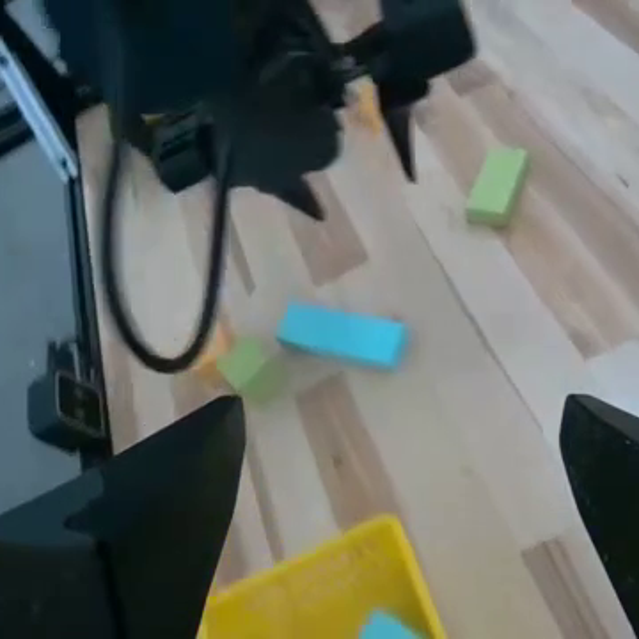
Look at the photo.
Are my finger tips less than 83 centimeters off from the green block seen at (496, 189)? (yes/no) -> yes
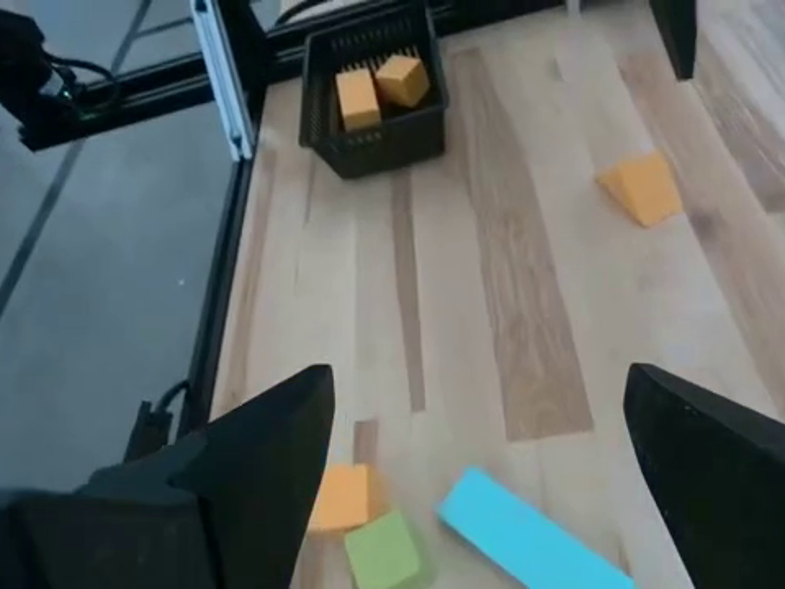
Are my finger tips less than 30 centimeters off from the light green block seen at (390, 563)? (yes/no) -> yes
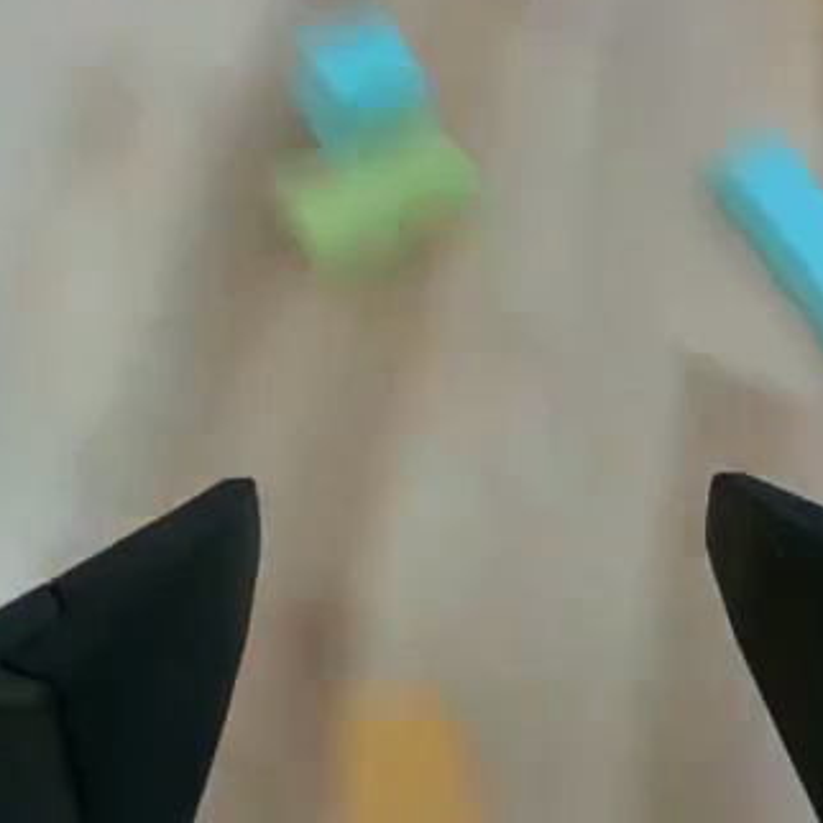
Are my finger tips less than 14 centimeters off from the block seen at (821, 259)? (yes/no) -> no
